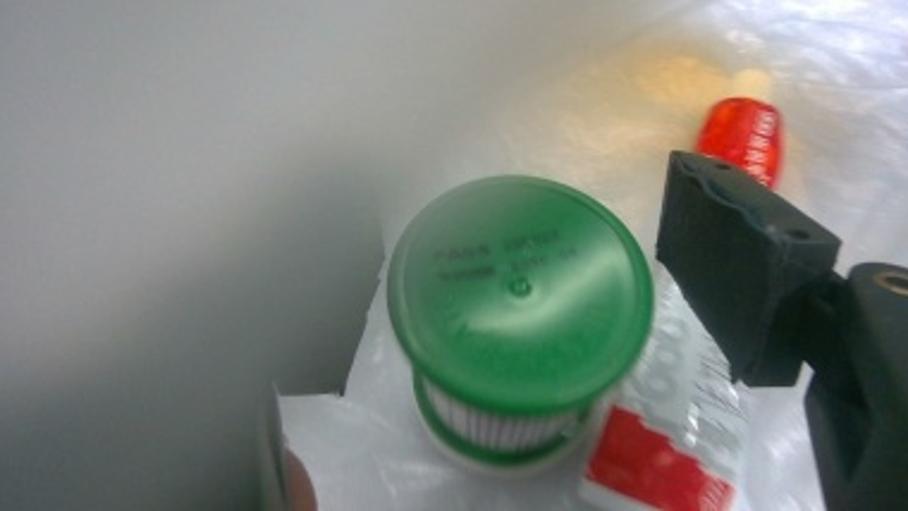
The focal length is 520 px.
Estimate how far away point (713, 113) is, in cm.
15.2
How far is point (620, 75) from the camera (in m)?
0.176
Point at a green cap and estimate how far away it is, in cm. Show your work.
Location: (522, 290)
Opposite edges: (388, 296), (651, 296)
Apparent span = 651 − 388 = 263 px
Physical span ≈ 3.8 cm
Distance from the camera = focal length × physical span ÷ apparent span = 520 × 3.8 ÷ 263 = 7.5 cm
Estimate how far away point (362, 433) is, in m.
0.109
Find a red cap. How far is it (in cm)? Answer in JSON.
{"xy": [739, 139], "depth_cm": 14.4}
